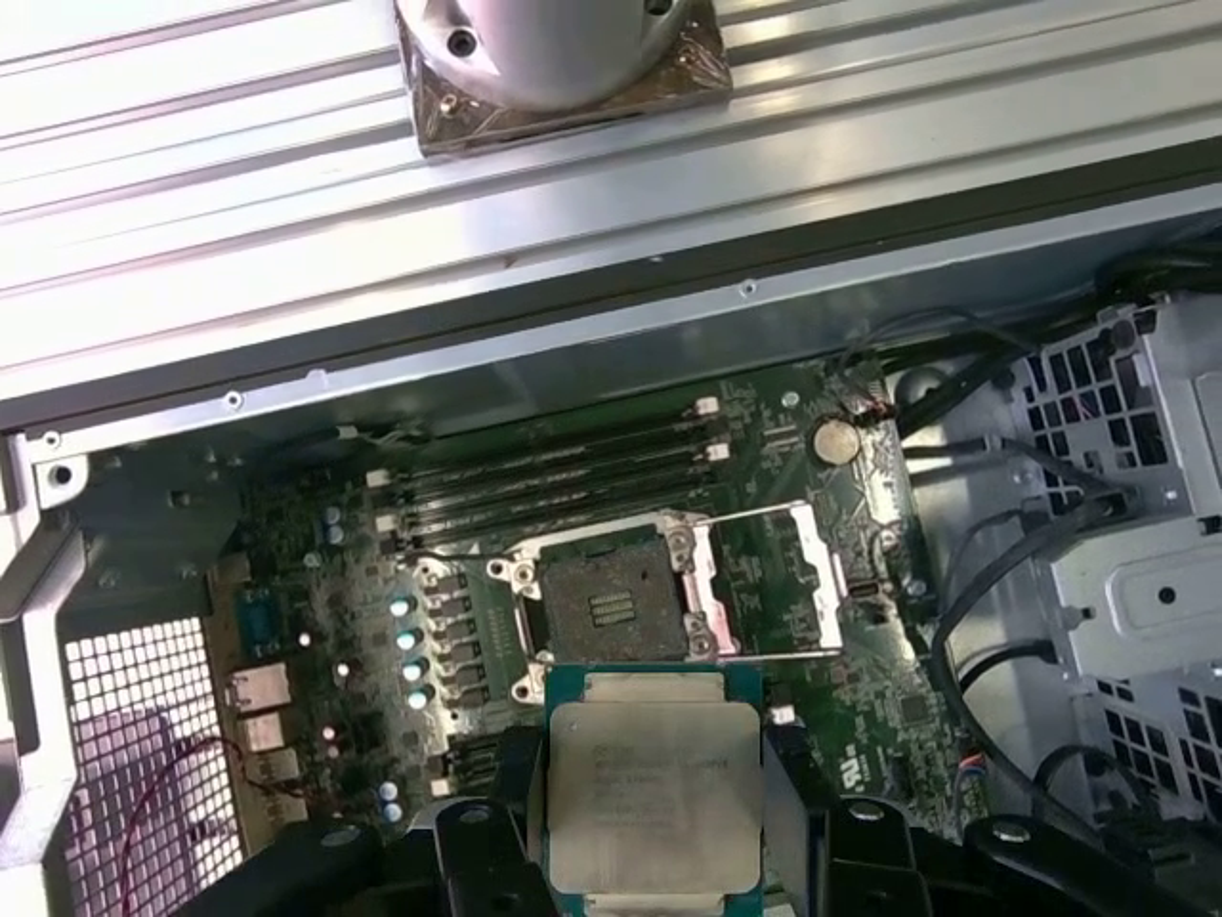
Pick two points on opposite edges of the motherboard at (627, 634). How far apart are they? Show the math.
Real span ~ 30.4 cm
Endpoints: (228, 693), (932, 590)
Span in pixels = sqrt((932 - 228)**2 + (693 - 590)**2) = 711 px
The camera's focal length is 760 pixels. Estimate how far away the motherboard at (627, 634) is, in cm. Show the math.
Distance from the camera = focal length * real span / span in pixels = 760 * 30.4 / 711 = 32.5 cm
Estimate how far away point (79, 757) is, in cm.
21.0
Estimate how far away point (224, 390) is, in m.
0.20
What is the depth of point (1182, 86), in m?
0.37
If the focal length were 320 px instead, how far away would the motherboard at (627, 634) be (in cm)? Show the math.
Distance from the camera = focal length * real span / span in pixels = 320 * 30.4 / 711 = 13.7 cm
